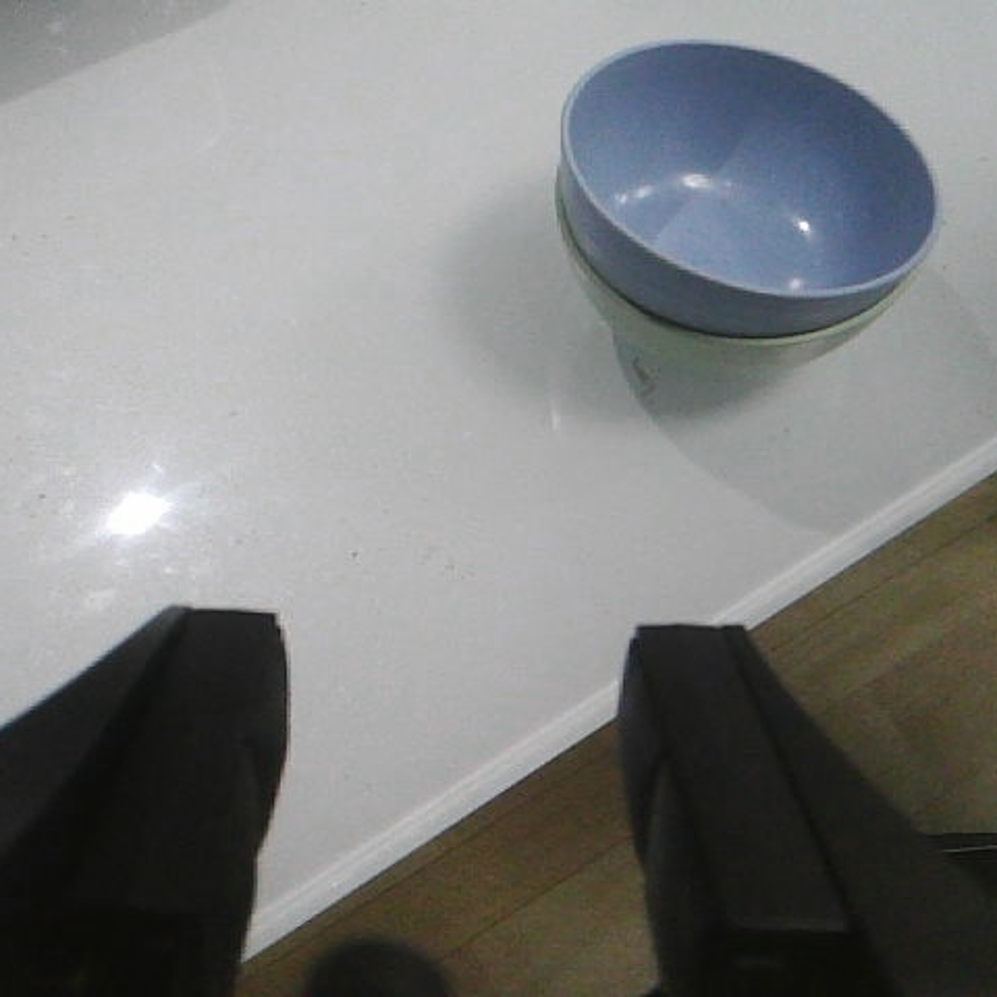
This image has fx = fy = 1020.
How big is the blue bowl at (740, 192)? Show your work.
Physical span ≈ 13.2 cm
Edges: (559, 178), (936, 204)
Span in the image = sqrt((936 - 559)^2 + (204 - 178)^2) = 378 px
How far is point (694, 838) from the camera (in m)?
0.083
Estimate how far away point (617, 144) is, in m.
0.395
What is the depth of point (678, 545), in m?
0.368
